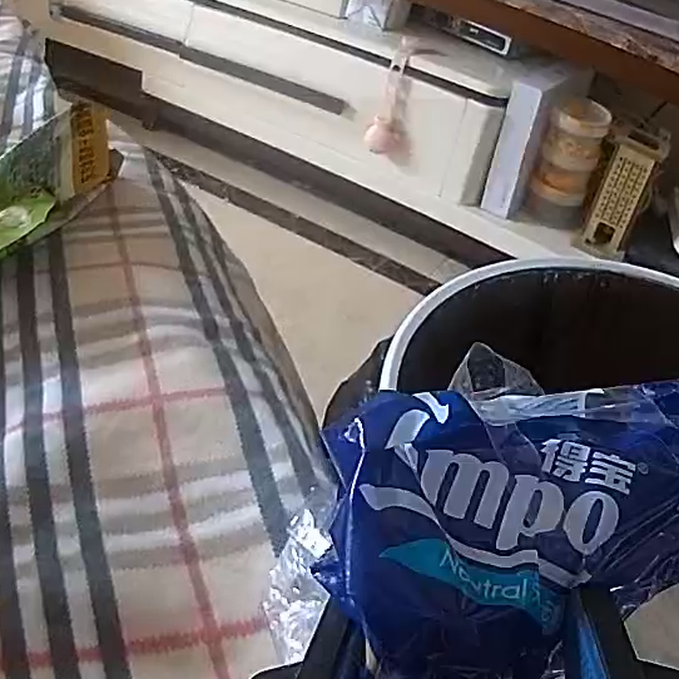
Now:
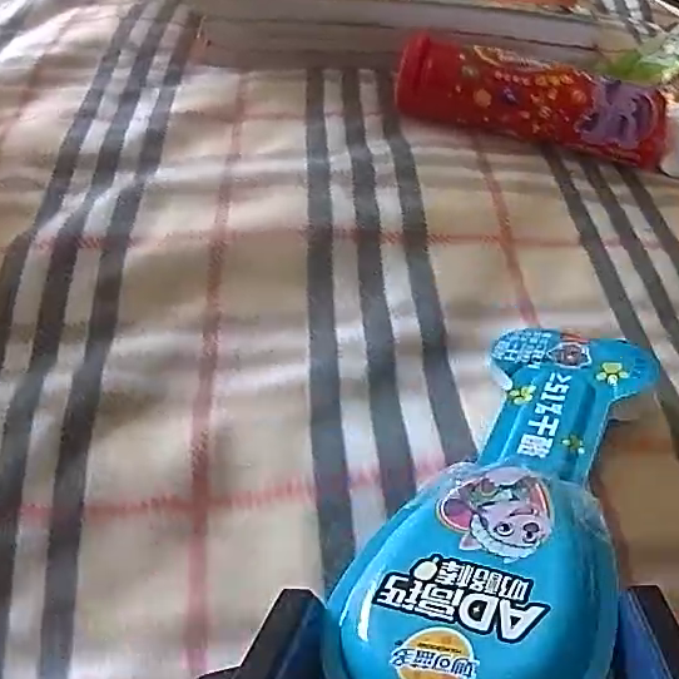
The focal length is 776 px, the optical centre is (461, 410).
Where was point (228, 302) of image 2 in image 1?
out of view
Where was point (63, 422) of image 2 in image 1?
out of view
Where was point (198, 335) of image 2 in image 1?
out of view
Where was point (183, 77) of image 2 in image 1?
out of view
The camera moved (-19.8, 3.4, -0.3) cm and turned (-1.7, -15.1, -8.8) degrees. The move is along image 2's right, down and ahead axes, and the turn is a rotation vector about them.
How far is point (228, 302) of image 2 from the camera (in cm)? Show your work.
In image 1: out of view, so can't triangulate
Depth ≈ 17.7 cm
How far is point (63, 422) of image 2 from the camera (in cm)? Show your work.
In image 1: out of view, so can't triangulate
Depth ≈ 14.5 cm
